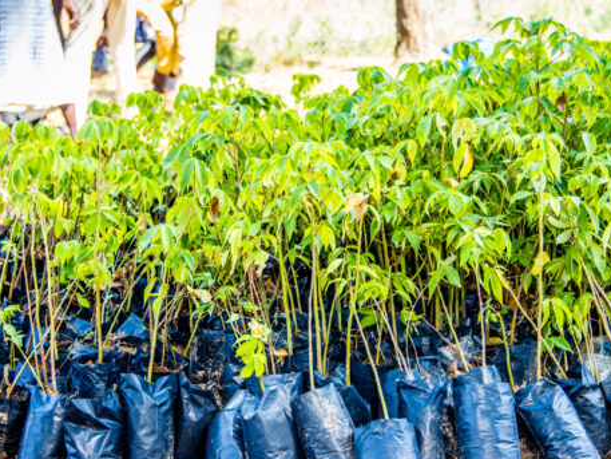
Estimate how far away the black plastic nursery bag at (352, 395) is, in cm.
239.6
